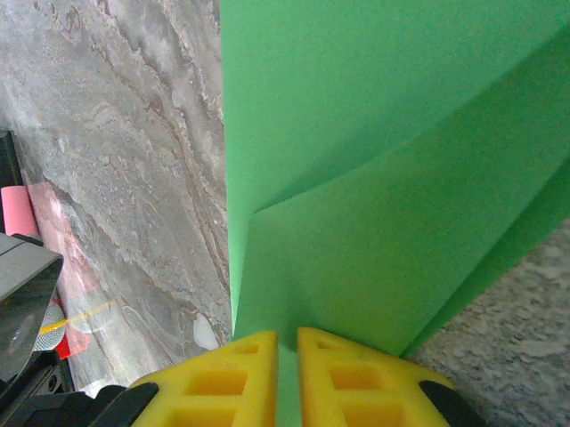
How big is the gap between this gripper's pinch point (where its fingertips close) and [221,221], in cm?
4.4

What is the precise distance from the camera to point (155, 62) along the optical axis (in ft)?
0.392

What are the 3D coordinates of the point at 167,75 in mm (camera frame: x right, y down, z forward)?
(-39, -46, 115)

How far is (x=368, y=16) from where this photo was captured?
0.063 metres

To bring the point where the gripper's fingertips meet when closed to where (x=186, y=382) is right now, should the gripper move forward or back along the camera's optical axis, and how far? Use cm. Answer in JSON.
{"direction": "back", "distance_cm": 2.8}

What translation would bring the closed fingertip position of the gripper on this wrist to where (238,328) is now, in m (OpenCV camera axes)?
(-0.016, 0.001, 0.017)

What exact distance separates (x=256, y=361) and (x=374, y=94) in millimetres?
59

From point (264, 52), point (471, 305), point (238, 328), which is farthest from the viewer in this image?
point (238, 328)

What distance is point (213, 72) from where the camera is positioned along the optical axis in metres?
0.098

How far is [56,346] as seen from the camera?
0.398 meters

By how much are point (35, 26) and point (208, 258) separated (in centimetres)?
20.6

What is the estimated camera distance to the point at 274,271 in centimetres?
9.3

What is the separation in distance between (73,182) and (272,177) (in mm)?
199

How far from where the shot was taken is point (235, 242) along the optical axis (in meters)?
0.108

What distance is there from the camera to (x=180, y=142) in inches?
4.69

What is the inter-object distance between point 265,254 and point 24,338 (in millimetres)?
84

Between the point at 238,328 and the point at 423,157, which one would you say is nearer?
the point at 423,157

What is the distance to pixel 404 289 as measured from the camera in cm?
6.9

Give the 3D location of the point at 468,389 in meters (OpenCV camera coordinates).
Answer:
(0.034, 0.033, 0.064)

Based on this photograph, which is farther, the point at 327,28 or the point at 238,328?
the point at 238,328

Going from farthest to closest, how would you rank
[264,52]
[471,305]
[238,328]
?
[238,328], [264,52], [471,305]

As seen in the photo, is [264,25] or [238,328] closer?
[264,25]

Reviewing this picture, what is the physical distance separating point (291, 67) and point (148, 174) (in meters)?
0.089

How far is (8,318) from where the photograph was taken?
3.52 inches

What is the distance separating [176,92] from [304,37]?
5.6 centimetres

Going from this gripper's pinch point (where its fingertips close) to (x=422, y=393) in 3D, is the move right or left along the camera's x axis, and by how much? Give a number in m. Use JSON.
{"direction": "right", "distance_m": 0.022}

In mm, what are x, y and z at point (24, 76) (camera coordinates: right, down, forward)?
(-202, -106, 266)
